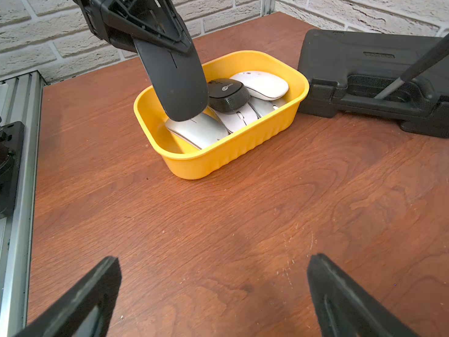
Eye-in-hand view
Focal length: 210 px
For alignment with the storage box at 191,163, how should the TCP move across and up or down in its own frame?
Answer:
3 centimeters to the left; 4 centimeters down
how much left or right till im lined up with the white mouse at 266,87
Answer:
8 centimeters to the right
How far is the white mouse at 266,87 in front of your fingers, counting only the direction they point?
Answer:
27 centimeters
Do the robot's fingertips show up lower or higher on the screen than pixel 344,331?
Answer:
higher
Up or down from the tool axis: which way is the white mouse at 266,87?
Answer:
up
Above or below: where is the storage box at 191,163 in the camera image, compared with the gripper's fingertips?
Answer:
above
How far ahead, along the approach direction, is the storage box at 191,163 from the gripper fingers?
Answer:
16 centimeters
